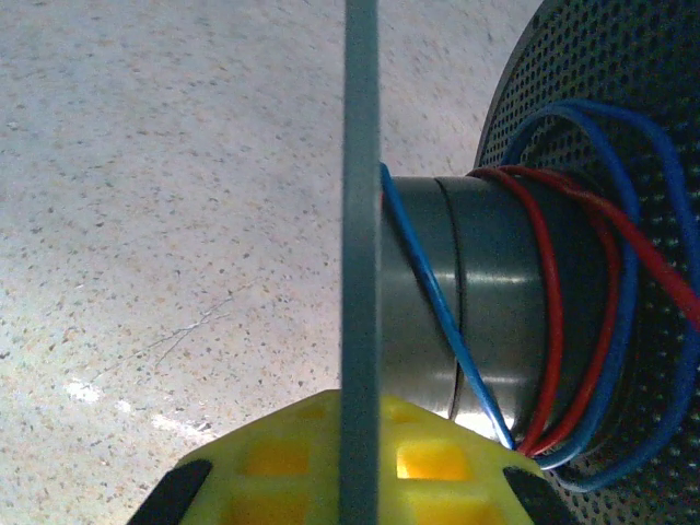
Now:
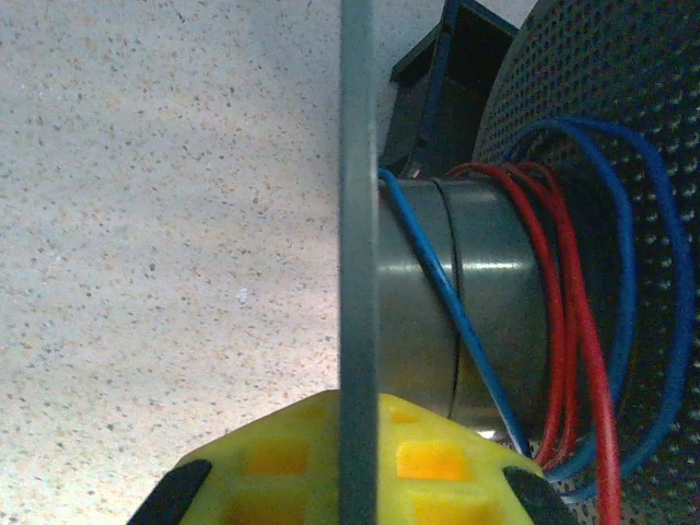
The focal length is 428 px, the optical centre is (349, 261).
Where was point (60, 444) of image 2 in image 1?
[260, 381]
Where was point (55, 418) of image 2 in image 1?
[264, 358]
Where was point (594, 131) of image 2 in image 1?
moved
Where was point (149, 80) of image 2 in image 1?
[442, 88]
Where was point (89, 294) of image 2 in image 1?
[326, 264]
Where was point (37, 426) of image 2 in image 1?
[250, 359]
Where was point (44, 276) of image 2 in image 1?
[299, 235]
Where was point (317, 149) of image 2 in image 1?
hidden
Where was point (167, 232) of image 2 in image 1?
hidden
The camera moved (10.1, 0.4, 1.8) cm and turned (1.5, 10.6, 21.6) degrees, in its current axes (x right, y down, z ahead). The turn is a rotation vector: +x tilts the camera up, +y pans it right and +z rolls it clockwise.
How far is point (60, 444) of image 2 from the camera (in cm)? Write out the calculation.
Same point in image 1: (260, 381)
Lens distortion: small
Corrected for the turn = (260, 381) rotated by (-1.5, -10.6, -21.6) degrees = (231, 440)
Parallax in x = 231 - 60 = 171 px
Pixels from centre = 231 - 349 = -118 px
Depth = (focal length · move right - pixels from centre · move ahead) / parallax = (428 · 10.1 - (-118) · 1.8) / 171 = (4322.8 - (-212.4)) / 171 = 4535.2 / 171 = 26.5 cm
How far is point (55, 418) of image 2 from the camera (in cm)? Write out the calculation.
Same point in image 1: (264, 358)
Lens distortion: small
Corrected for the turn = (264, 358) rotated by (-1.5, -10.6, -21.6) degrees = (226, 416)
Parallax in x = 226 - 55 = 171 px
Pixels from centre = 226 - 349 = -123 px
Depth = (focal length · move right - pixels from centre · move ahead) / parallax = (428 · 10.1 - (-123) · 1.8) / 171 = (4322.8 - (-221.4)) / 171 = 4544.2 / 171 = 26.6 cm
